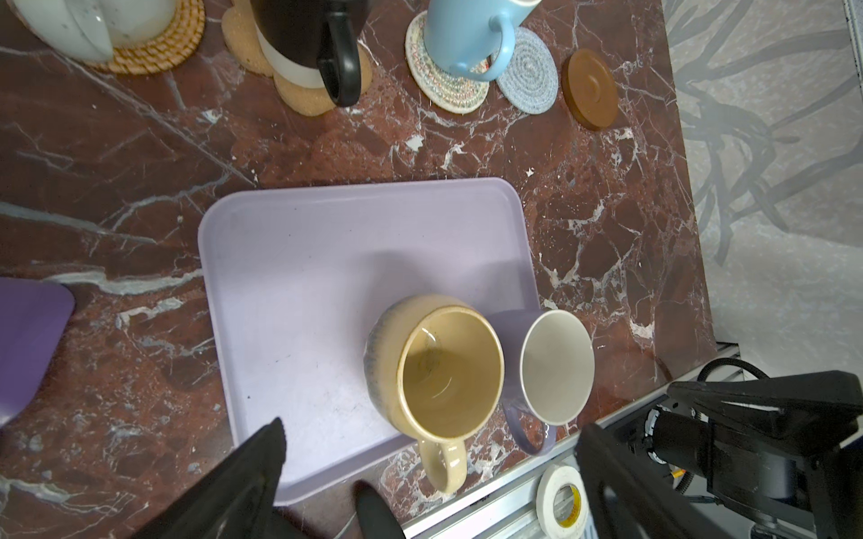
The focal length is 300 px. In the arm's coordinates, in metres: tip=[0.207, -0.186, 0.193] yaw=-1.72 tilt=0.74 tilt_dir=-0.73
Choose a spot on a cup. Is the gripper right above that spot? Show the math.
Cup: pixel (433, 362)
Spot straight below the gripper: (329, 359)
Gap right in the picture ~ 0.095 m
Gap up in the picture ~ -0.008 m
Picture right, in the arm's axes = (cos(yaw), sin(yaw)) = (cos(-1.72), sin(-1.72)) = (-0.149, -0.989)
Picture up, in the arm's axes = (-sin(yaw), cos(yaw)) = (0.989, -0.149)
Move = gap right * picture right + gap up * picture up = 0.095 * (-0.149, -0.989) + (-0.008) * (0.989, -0.149) = (-0.022, -0.093) m
Goal = tip + move = (0.207, -0.186) + (-0.022, -0.093) = (0.185, -0.279) m
Length of the move = sqrt((-0.022)**2 + (-0.093)**2) = 0.096 m
Lined up (within 0.02 m)? 0.096 >= 0.02, so no
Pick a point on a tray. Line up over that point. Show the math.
Tray: pixel (313, 257)
Spot straight below the gripper: (329, 359)
Gap right in the picture ~ -0.016 m
Gap up in the picture ~ 0.080 m
Picture right, in the arm's axes = (cos(yaw), sin(yaw)) = (cos(-1.72), sin(-1.72)) = (-0.149, -0.989)
Picture up, in the arm's axes = (-sin(yaw), cos(yaw)) = (0.989, -0.149)
Move = gap right * picture right + gap up * picture up = -0.016 * (-0.149, -0.989) + 0.080 * (0.989, -0.149) = (0.082, 0.004) m
Goal = tip + move = (0.207, -0.186) + (0.082, 0.004) = (0.289, -0.182) m
Length of the move = sqrt(0.082**2 + 0.004**2) = 0.082 m
Already lined up (within 0.02 m)? 0.082 >= 0.02, so no
